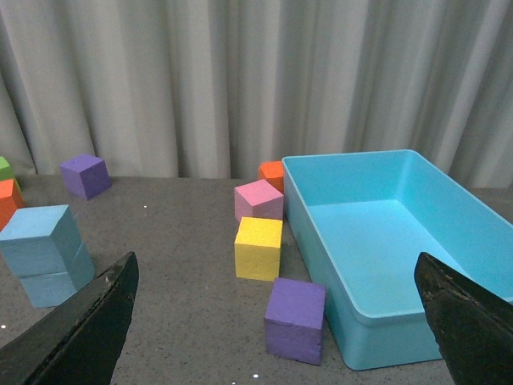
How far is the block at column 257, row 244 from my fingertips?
13.1 inches.
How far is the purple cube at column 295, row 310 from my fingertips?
10.7 inches.
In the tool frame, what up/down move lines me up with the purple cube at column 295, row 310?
Down 8.5 inches.
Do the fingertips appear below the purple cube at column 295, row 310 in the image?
No.
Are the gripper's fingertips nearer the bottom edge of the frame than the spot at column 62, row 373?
No.
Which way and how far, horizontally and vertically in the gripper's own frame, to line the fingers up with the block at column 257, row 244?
Right 0.4 inches / down 8.2 inches.
